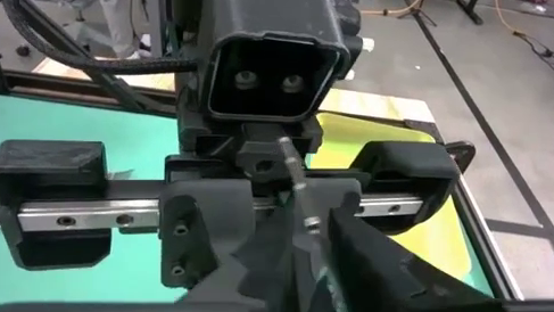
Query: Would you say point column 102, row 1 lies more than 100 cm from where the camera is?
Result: yes
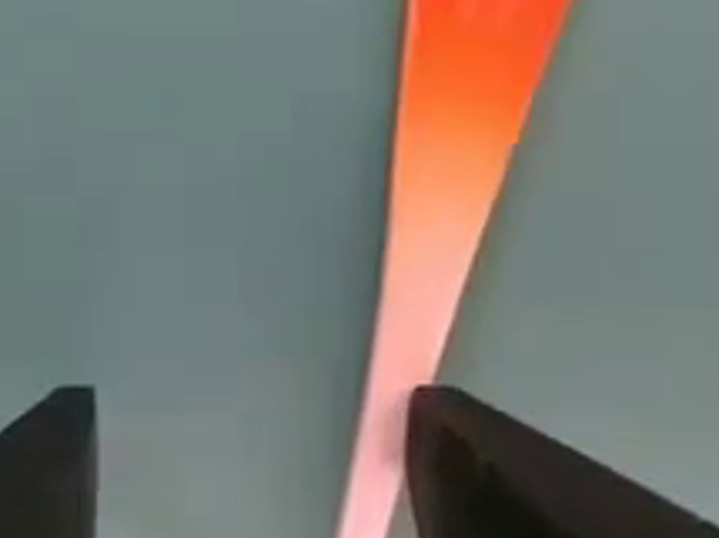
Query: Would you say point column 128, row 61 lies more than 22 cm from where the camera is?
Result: no
